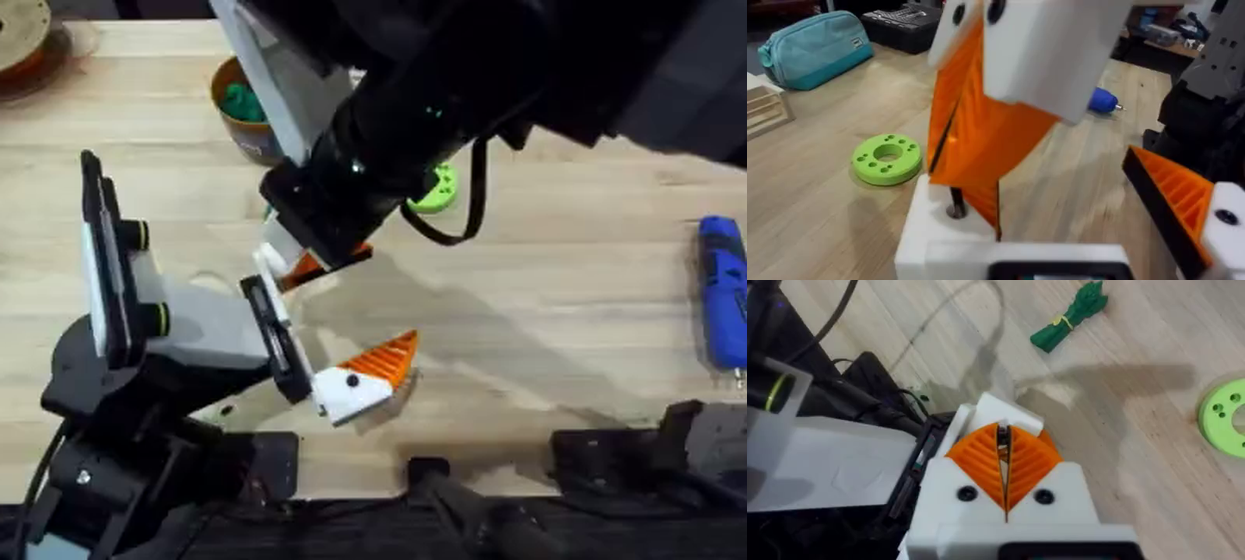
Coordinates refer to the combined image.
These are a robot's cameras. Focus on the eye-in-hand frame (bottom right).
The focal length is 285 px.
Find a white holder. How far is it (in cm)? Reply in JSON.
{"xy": [1015, 416], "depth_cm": 21.4}
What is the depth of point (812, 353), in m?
0.466
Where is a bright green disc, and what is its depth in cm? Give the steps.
Position in the image: (1225, 416)
Opposite edges: (1221, 383), (1221, 450)
Apparent size = 450 - 383 = 67 px
Physical size ≈ 7.4 cm
Depth = focal length * physical size / apparent size = 285 * 7.4 / 67 = 31.5 cm
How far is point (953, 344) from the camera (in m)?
0.403
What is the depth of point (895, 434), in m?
0.207
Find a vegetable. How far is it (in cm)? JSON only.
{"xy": [1070, 315], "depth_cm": 33.6}
